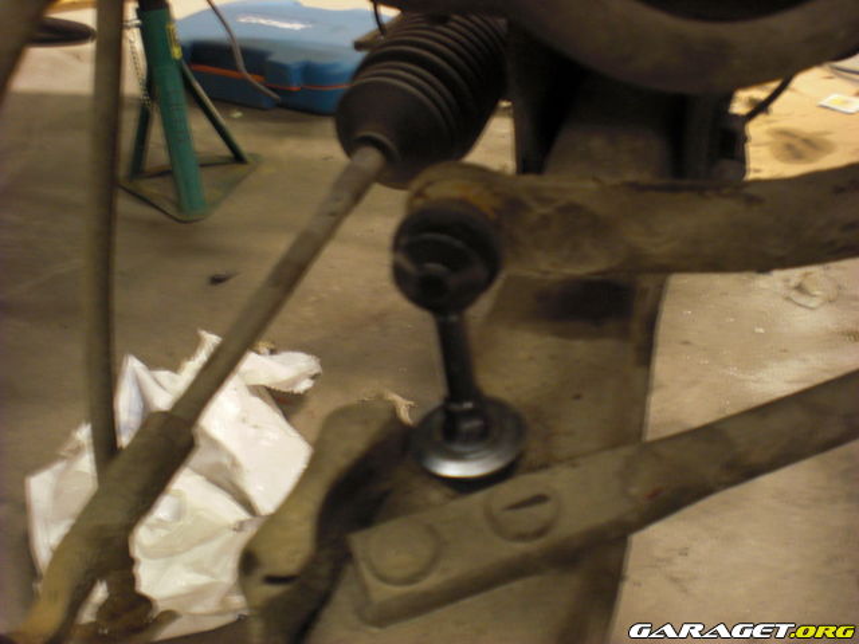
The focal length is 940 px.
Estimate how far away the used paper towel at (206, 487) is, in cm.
78.8
